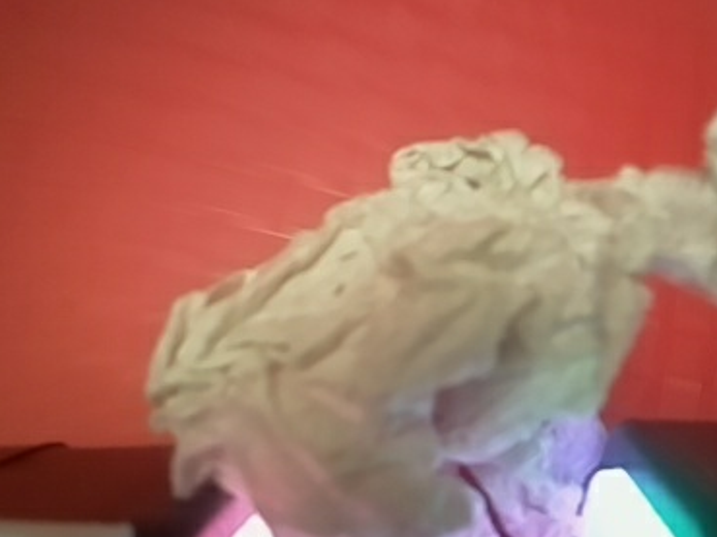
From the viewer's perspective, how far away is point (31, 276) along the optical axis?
0.349 feet

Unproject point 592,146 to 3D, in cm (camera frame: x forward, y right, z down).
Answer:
(10.7, 4.0, -2.1)

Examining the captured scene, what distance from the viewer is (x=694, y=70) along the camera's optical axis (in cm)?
10.8

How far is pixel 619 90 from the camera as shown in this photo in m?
0.108

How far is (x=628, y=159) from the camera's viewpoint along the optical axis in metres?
0.106

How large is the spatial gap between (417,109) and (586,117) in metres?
0.030

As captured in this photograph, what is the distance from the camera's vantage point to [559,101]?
108mm

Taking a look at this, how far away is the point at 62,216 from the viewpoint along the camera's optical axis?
0.108 meters

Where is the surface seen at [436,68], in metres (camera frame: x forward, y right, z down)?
(0.110, 0.013, -0.035)

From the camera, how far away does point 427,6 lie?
0.112 metres

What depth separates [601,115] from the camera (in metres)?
0.108

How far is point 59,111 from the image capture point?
0.364 feet

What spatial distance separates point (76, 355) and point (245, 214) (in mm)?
34

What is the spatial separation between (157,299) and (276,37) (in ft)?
0.160

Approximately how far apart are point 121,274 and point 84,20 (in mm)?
46

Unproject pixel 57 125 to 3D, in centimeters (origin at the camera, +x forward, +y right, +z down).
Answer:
(11.1, -5.1, -2.4)

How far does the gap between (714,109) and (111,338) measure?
110 millimetres
